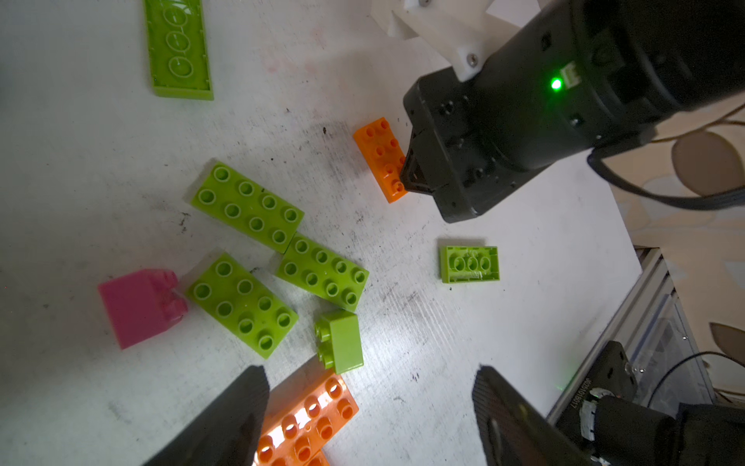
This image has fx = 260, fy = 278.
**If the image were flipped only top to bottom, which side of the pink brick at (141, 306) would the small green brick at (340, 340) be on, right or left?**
right

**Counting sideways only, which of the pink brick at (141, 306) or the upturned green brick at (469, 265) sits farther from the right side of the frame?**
the pink brick

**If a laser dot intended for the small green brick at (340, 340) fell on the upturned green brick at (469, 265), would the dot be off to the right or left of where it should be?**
right

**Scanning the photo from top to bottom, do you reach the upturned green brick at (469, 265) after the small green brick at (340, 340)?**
no

